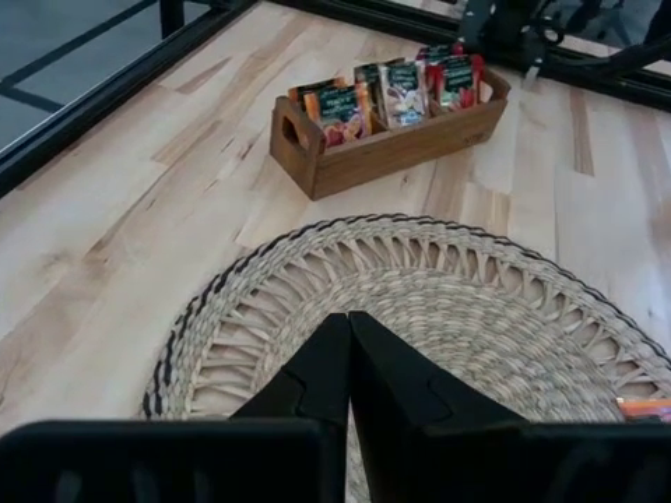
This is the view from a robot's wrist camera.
The depth of pixel (515, 220) is 43.1 cm.
Straight-line distance, the tray at (383, 125) to pixel (97, 69): 206.2 cm.
In terms of distance to the camera, between pixel (97, 69) and pixel (285, 130) the larger belongs to pixel (97, 69).
From the viewpoint, pixel (572, 250) is farther than pixel (171, 365) by approximately 13.8 cm.
